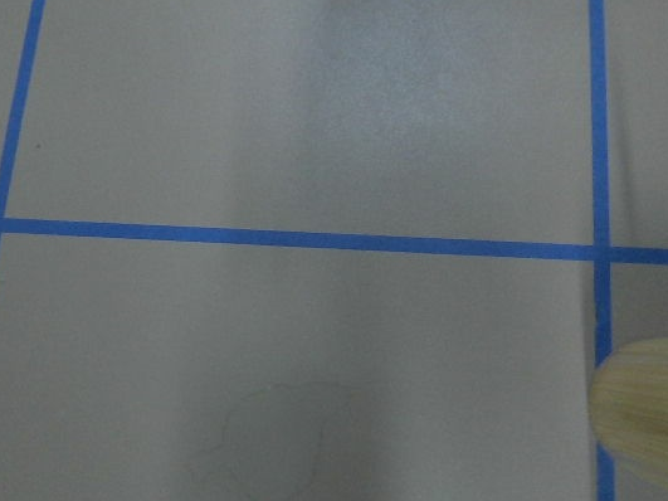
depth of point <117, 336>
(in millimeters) About 377 millimeters
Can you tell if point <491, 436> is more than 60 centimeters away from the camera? No
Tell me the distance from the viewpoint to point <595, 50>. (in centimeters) About 38.4 centimeters
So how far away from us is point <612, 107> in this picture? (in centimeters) About 37.8 centimeters
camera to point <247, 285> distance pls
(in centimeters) About 37.7 centimeters
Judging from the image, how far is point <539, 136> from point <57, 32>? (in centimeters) About 34.8 centimeters
